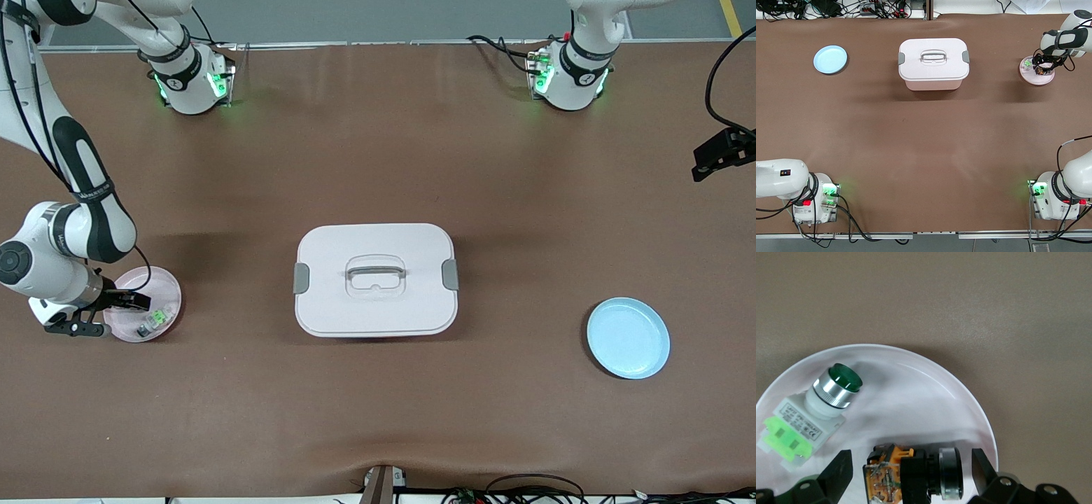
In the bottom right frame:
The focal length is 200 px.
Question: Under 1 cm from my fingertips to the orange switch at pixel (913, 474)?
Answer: no

